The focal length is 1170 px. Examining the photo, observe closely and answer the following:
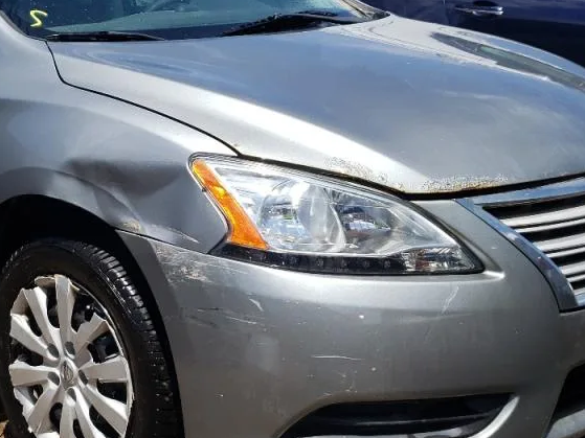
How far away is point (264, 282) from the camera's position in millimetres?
2585

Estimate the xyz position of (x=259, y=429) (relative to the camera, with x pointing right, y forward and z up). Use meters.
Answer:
(-0.08, 2.67, -0.48)

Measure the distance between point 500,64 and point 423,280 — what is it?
1.10m

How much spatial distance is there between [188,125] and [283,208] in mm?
324

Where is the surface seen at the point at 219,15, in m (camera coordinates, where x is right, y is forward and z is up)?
(-0.23, 3.63, 0.64)

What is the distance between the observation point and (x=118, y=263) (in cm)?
283

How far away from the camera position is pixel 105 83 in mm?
2967

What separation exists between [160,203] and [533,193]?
86 cm

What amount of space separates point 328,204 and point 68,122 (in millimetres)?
747

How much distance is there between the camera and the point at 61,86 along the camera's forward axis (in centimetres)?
302

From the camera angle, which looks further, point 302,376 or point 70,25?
point 70,25

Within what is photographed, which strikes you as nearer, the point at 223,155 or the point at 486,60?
the point at 223,155

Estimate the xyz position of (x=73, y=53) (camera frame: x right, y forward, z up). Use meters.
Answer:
(-0.59, 3.12, 0.45)

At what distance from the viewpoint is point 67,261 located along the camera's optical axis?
2.92m

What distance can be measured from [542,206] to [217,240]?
0.77 metres

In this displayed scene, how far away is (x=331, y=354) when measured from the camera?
2583 millimetres

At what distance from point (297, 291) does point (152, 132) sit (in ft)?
1.78

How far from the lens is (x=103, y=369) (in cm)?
291

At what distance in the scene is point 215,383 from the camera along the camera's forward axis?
2.68m

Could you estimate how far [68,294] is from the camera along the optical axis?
295 cm
